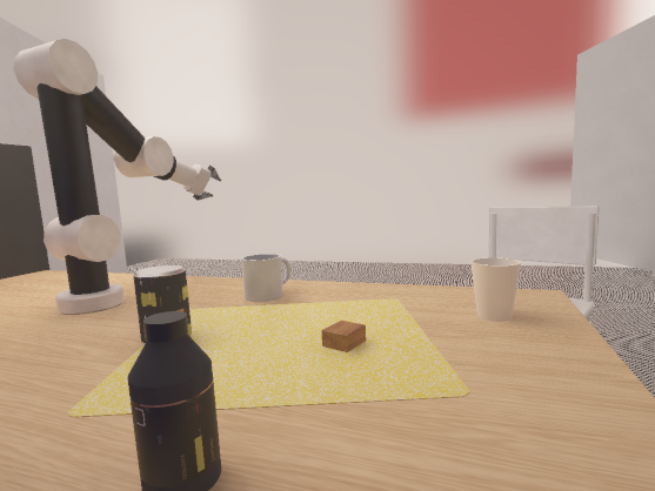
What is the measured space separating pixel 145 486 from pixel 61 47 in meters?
0.767

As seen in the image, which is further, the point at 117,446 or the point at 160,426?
the point at 117,446

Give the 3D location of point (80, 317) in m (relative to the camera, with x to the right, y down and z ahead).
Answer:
(-0.473, 0.139, 0.733)

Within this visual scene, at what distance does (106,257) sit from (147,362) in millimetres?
615

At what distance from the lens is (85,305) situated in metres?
0.752

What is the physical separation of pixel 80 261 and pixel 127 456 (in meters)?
0.563

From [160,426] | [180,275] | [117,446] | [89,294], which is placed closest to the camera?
[160,426]

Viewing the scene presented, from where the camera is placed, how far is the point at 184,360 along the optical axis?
0.894 feet

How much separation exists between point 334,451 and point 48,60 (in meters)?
0.790

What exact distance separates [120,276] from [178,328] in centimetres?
98.5

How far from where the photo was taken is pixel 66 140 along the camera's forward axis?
2.401ft

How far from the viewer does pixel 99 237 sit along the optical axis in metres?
0.771

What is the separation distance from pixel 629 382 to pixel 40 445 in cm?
58.6

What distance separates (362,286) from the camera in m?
0.885

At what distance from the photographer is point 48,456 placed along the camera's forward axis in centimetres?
33.0

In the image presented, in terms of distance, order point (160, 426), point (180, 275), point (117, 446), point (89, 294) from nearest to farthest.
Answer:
point (160, 426), point (117, 446), point (180, 275), point (89, 294)

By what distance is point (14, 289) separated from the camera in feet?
3.319

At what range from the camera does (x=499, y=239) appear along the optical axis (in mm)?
1830

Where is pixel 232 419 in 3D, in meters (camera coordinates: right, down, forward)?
(-0.093, 0.170, 0.375)

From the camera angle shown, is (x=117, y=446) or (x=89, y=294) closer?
(x=117, y=446)

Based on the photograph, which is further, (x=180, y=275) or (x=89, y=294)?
(x=89, y=294)

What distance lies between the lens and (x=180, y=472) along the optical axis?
0.885 ft

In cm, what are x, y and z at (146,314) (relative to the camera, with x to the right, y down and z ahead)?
(-26.3, 10.1, 55.9)
